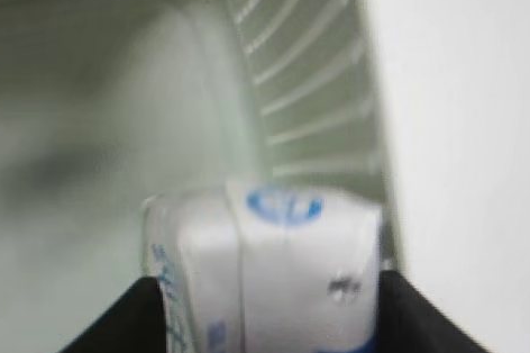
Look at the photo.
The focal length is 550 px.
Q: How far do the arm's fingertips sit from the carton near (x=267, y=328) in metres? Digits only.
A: 0.022
